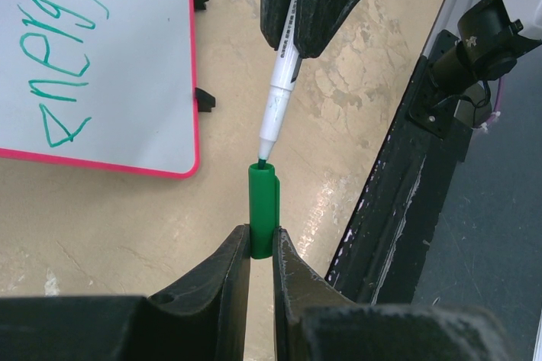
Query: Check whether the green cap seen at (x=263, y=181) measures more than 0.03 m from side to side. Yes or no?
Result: no
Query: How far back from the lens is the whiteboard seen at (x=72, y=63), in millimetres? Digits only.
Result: 280
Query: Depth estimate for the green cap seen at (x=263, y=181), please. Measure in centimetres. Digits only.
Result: 13.4
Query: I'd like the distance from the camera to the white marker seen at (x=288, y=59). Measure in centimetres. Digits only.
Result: 12.2
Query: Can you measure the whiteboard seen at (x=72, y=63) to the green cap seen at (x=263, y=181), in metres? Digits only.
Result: 0.248
